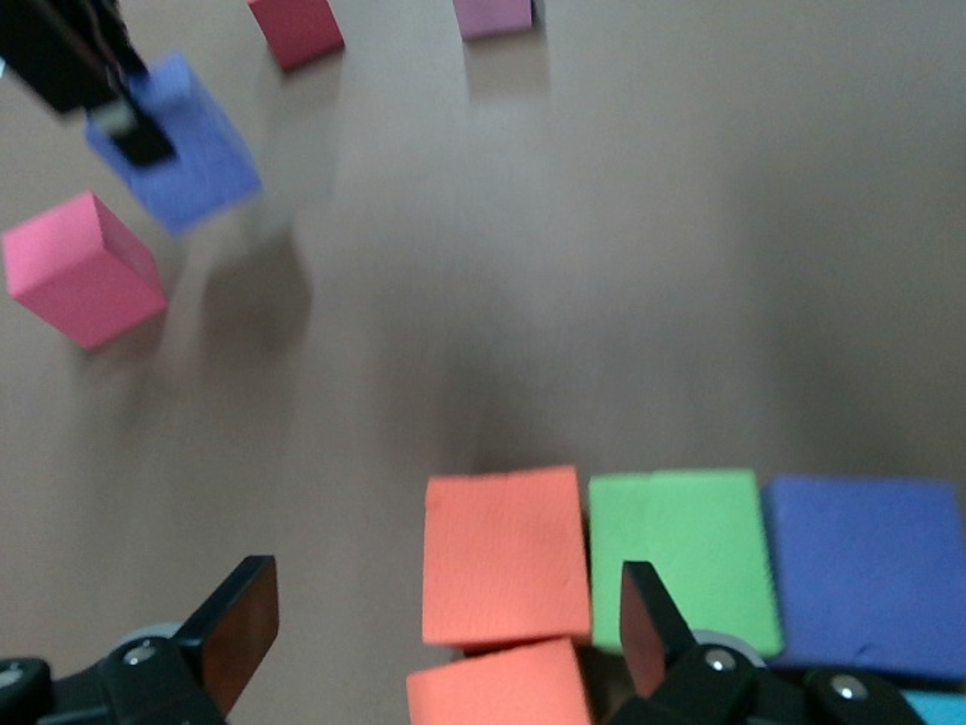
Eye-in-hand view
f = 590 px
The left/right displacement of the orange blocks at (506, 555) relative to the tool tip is 17 millimeters right.
